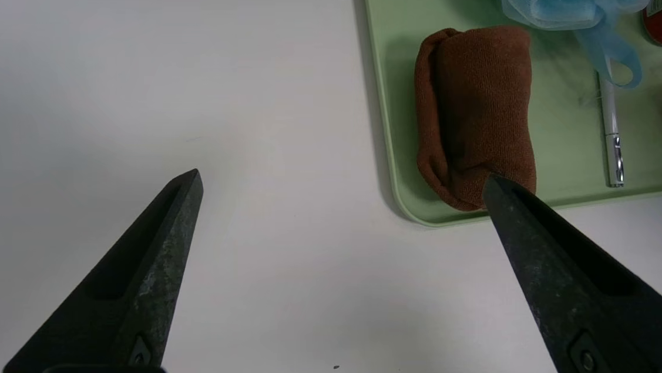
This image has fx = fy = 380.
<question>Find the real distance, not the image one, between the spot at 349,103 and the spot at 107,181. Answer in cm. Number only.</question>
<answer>19.3</answer>
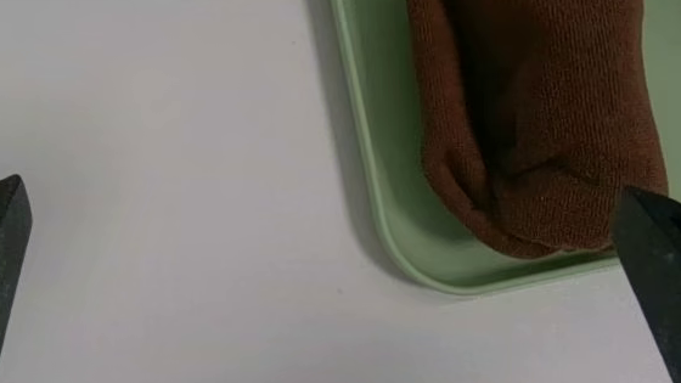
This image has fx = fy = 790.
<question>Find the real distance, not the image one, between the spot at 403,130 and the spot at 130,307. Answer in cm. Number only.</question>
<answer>12.5</answer>
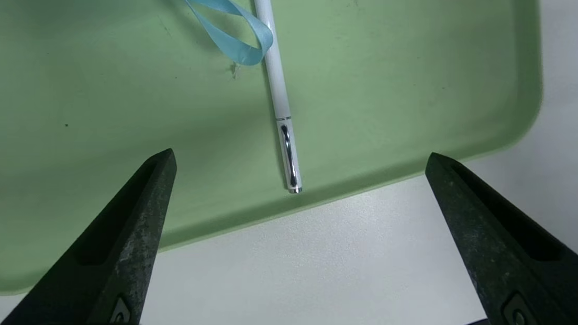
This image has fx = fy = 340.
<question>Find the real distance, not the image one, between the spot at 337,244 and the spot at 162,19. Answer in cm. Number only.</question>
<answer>18.0</answer>
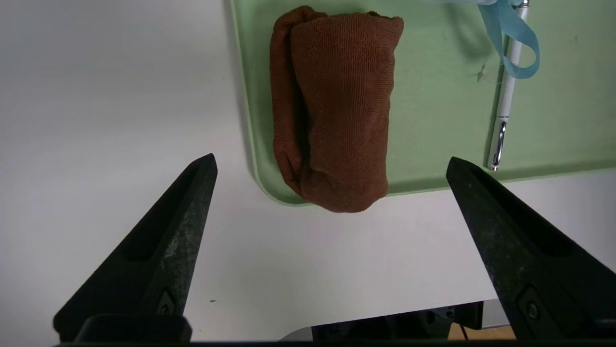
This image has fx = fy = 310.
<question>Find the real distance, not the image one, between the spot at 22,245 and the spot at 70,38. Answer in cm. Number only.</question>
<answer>18.0</answer>
